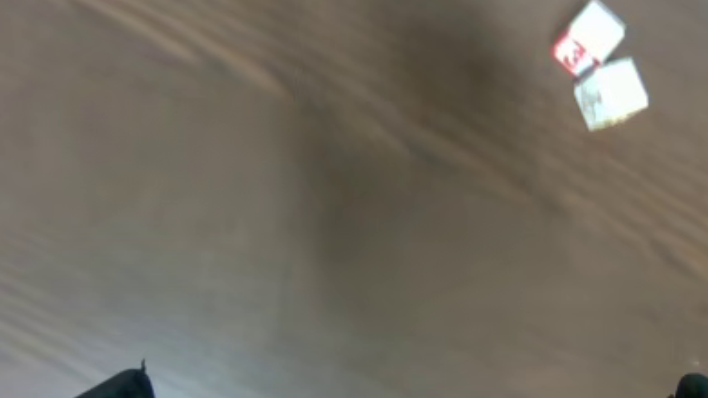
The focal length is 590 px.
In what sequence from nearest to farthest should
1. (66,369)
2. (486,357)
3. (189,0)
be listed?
1. (66,369)
2. (486,357)
3. (189,0)

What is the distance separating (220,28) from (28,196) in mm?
140

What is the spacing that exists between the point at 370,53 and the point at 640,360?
0.253m

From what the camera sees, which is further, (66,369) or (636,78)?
(636,78)

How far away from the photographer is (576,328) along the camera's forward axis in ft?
1.130

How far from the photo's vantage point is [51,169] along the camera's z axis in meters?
0.330

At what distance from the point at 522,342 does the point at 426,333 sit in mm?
59

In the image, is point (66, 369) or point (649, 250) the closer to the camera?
point (66, 369)

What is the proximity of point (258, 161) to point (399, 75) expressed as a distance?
0.103 meters

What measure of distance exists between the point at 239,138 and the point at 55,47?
11.3 centimetres

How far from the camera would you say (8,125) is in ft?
1.090

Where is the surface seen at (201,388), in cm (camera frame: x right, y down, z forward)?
(-7.8, 9.8, 31.4)

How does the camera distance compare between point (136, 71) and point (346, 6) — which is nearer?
point (136, 71)

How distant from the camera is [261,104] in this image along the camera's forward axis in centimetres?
35.2

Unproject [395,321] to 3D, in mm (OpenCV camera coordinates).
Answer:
(24, 69, 333)

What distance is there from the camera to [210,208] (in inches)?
13.19

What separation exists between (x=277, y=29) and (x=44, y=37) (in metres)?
0.128

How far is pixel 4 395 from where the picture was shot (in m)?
0.303

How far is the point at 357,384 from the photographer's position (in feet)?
1.059

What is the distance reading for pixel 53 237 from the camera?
322 mm

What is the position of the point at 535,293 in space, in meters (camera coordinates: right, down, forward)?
(0.110, 0.057, 0.346)

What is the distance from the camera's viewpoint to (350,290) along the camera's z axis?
1.095 ft

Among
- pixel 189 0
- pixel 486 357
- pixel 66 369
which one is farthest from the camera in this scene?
pixel 189 0
